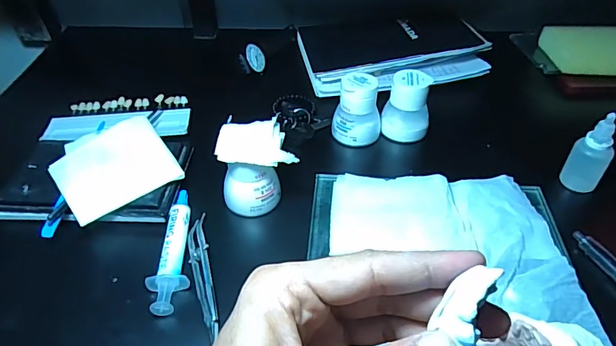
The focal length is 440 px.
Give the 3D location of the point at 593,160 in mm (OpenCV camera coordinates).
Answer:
(248, -11, 389)

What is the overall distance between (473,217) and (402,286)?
0.656ft

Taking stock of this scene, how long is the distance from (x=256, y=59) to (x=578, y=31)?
40.2 centimetres

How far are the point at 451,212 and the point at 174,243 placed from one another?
222 mm

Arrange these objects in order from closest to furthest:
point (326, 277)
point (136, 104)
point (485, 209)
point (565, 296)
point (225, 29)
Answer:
point (326, 277)
point (565, 296)
point (485, 209)
point (136, 104)
point (225, 29)

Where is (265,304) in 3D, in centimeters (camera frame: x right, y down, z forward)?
(-1.7, 5.1, 17.4)

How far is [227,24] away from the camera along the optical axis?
64.0 centimetres

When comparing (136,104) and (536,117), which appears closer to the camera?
(136,104)

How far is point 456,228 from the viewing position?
1.144ft

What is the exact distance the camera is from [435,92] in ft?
1.99

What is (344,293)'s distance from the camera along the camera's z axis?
0.581ft

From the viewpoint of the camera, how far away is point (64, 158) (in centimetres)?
40.0

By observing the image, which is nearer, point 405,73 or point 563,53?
point 405,73

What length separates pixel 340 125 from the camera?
44.9 cm

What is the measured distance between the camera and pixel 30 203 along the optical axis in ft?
1.24

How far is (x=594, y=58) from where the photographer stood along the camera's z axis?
0.53 metres

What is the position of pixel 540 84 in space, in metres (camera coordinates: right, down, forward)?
(0.289, -0.111, 0.554)

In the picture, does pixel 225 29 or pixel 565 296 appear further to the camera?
pixel 225 29

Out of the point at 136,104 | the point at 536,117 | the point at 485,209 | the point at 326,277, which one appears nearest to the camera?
the point at 326,277

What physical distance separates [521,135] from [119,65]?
60.1 cm

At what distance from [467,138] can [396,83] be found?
217mm

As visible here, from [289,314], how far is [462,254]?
0.242ft

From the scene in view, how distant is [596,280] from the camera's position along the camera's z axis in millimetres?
353
